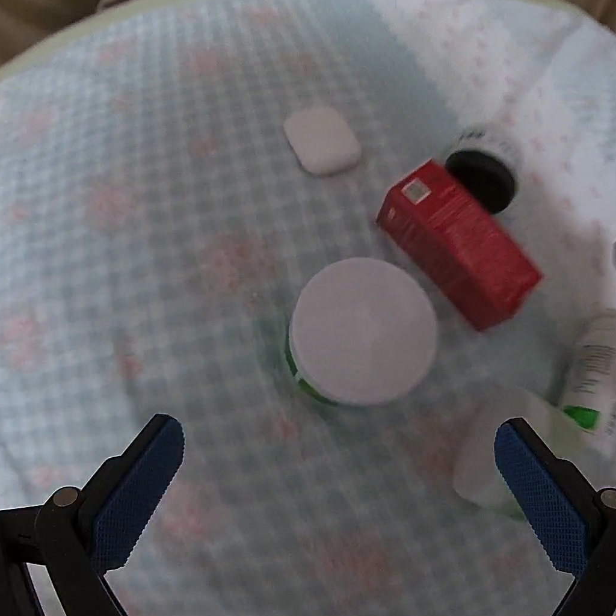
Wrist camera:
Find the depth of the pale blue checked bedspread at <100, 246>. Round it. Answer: 22 centimeters
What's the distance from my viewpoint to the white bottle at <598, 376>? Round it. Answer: 20 centimeters
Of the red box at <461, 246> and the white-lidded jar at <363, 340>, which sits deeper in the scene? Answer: The red box
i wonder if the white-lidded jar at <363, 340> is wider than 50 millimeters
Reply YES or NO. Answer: YES
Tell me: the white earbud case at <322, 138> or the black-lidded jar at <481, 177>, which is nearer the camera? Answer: The black-lidded jar
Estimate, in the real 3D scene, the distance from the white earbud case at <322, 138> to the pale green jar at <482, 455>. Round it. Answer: 25 centimeters
